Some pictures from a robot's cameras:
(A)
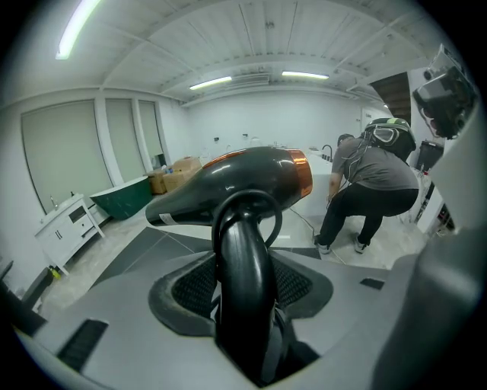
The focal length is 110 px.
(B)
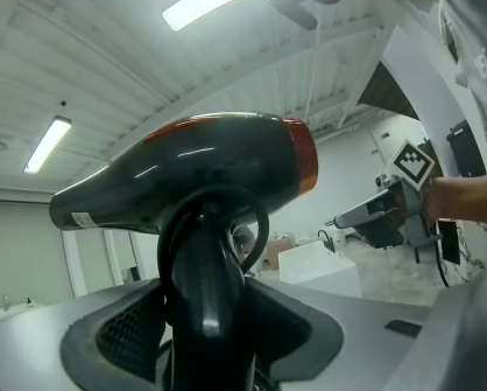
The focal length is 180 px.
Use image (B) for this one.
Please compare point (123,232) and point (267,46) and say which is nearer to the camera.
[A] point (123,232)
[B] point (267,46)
[B] point (267,46)
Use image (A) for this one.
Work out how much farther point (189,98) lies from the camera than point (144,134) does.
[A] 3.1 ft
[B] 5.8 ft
[A] 3.1 ft
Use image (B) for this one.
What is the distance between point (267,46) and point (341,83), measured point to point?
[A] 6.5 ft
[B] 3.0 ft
[A] 6.5 ft
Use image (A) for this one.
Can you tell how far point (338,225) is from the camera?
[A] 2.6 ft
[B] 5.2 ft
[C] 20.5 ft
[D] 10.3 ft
[A] 2.6 ft
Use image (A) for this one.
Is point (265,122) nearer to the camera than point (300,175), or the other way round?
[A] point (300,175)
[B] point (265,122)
[A] point (300,175)
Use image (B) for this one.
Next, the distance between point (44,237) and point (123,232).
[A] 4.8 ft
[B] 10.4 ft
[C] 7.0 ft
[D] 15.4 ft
[C] 7.0 ft
